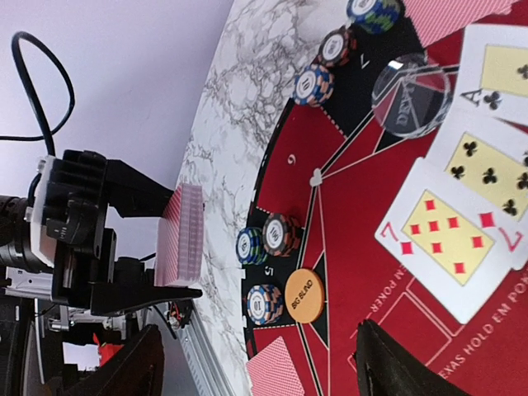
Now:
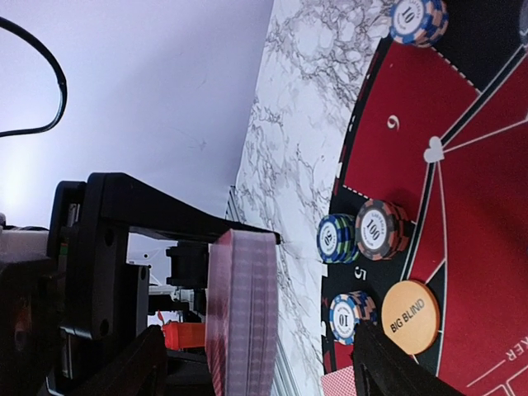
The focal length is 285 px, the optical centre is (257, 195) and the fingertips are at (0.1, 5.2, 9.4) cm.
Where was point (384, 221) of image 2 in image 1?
[281, 226]
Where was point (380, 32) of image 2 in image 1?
[290, 93]
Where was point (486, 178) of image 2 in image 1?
[347, 193]
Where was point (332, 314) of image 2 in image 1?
[248, 303]
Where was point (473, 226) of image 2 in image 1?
[340, 225]
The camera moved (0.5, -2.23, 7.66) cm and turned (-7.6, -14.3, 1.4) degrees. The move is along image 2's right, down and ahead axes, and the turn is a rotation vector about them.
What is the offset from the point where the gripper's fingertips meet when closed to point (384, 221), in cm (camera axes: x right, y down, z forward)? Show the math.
In image 1: (281, 226)
Lens distortion: small
Without the rotation = (281, 226) rotated by (7.6, 14.3, -1.4) degrees = (356, 187)
Shift in y = 187 - 221 = -34 px
Pixels from centre = 187 - 195 = -8 px
Depth = (focal length * move down - pixels from centre * move ahead) / shift = (285 * (-2.23) - (-8) * 7.66) / (-34) = (-635.55 - (-61.28)) / (-34) = -574.27 / (-34) = 16.9 cm
Right of the camera ≈ 8.1 cm
Down from the camera ≈ 1.6 cm
From the fingertips = (right, down, depth) - fingertips = (8.1, 1.6, 16.9) - (0.1, 5.2, 9.4) = (8.0, -3.6, 7.5) cm
Between the fingers? no
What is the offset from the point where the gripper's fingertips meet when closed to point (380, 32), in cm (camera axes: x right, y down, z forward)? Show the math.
In image 1: (290, 93)
Lens distortion: too large to triangulate
Depth by eye ≈ 18.9 cm
Right of the camera ≈ 9.9 cm
Down from the camera ≈ -13.1 cm
From the fingertips = (right, down, depth) - fingertips = (9.9, -13.1, 18.9) - (0.1, 5.2, 9.4) = (9.8, -18.3, 9.5) cm
Between the fingers? no
